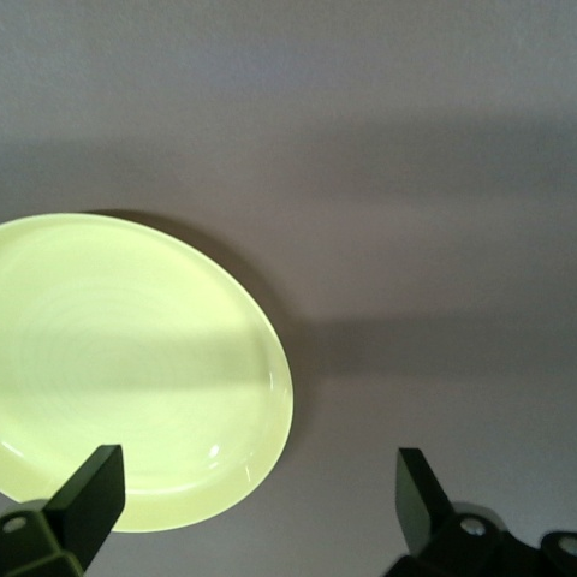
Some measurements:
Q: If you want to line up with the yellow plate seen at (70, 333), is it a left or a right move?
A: Pretty sure it's left.
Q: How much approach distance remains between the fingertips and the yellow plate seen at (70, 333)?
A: That'd be 2.9 in.
